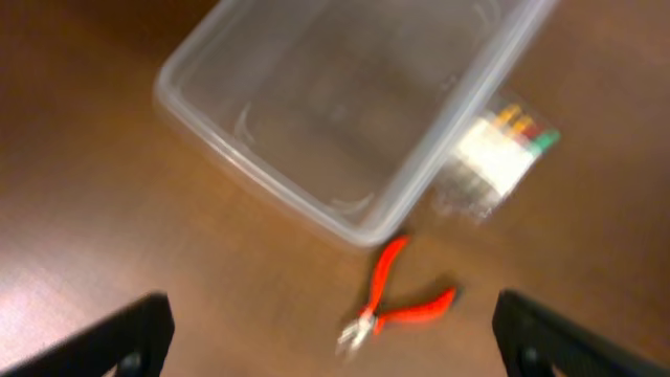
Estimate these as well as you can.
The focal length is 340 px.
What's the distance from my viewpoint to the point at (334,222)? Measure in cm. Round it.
31 cm

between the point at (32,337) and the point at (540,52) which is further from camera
the point at (540,52)

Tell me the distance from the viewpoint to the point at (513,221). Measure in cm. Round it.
32 cm

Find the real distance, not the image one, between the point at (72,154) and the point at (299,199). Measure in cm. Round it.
22 cm

